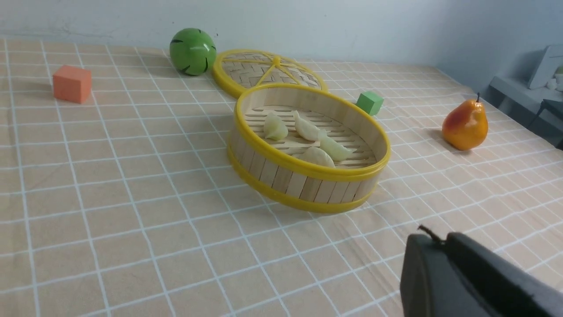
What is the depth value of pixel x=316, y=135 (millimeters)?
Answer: 569 mm
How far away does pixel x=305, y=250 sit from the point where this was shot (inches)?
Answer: 17.7 in
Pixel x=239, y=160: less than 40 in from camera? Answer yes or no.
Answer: yes
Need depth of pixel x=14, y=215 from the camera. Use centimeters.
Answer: 37.2 cm
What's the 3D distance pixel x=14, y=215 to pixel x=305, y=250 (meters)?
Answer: 0.291 m
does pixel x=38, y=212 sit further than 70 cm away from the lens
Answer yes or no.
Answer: no
